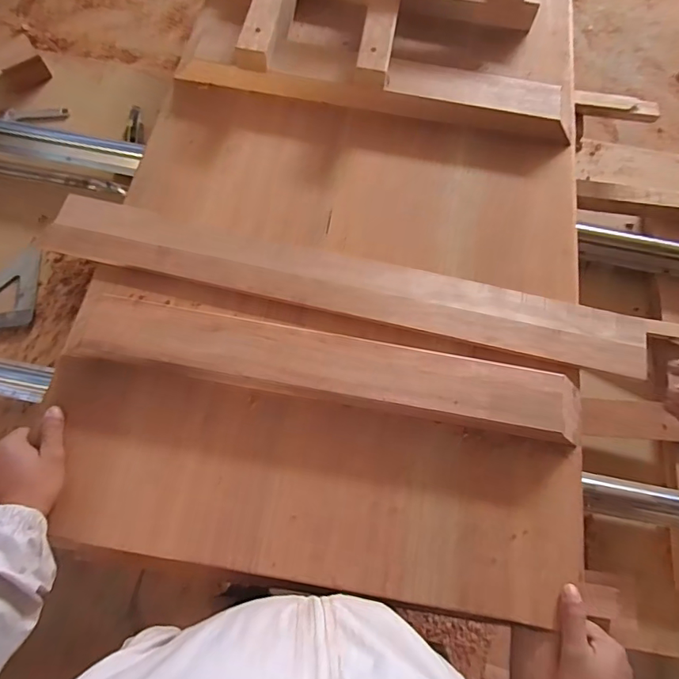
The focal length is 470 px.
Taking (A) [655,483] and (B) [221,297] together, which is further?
(A) [655,483]

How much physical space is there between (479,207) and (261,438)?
447 millimetres

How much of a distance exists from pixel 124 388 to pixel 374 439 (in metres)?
0.296

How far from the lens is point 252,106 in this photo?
29.41 inches

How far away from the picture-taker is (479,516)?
537 mm

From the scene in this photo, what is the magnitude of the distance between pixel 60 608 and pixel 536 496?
1241 millimetres

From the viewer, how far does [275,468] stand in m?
0.540

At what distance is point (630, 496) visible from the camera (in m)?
0.678

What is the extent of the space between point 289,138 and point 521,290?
0.412m

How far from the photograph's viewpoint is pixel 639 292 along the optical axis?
88.3 centimetres

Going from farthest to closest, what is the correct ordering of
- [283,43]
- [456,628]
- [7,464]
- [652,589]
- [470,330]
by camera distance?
[456,628], [283,43], [652,589], [470,330], [7,464]

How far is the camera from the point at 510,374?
55.1cm

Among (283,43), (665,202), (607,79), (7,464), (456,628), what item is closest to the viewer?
(7,464)

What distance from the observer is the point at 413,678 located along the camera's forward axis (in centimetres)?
32.3

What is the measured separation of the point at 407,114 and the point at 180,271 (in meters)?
0.404

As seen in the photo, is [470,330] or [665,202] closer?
[470,330]

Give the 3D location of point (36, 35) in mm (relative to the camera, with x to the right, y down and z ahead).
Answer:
(-1293, -1297, 2024)

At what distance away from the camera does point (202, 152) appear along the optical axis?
706mm

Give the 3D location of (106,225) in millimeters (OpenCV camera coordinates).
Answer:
(-309, -150, 629)

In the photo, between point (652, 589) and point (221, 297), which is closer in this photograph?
point (221, 297)

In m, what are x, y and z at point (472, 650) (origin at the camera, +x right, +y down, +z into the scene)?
(0.368, 0.863, 1.319)

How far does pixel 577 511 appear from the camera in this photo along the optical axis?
54.1 centimetres

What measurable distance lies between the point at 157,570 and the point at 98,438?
3.227 feet
